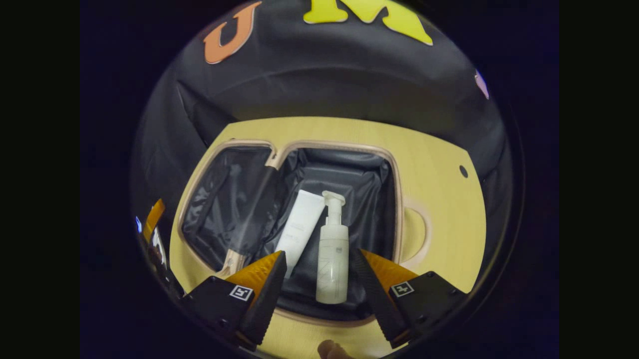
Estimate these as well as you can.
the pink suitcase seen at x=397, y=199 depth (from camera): 0.226 metres
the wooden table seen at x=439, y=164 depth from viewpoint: 0.350 metres
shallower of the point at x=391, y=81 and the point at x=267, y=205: the point at x=267, y=205
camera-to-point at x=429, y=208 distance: 0.299 metres
